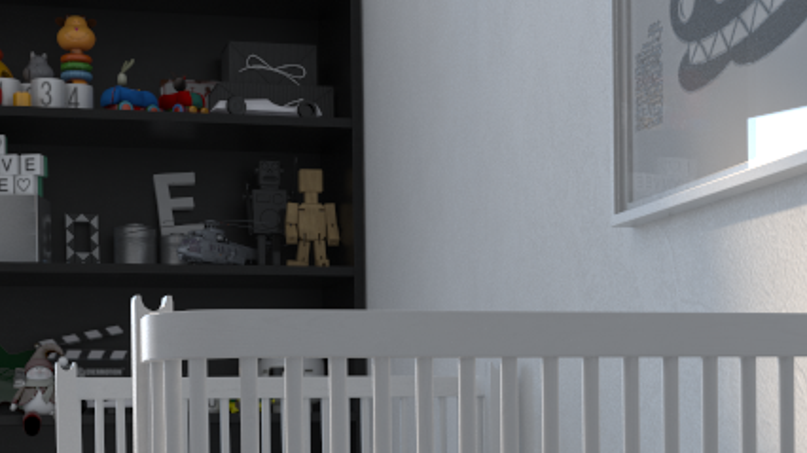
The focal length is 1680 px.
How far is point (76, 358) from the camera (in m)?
3.572
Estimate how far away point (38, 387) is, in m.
3.262
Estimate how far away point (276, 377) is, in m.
3.542
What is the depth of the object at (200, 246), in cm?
355.1
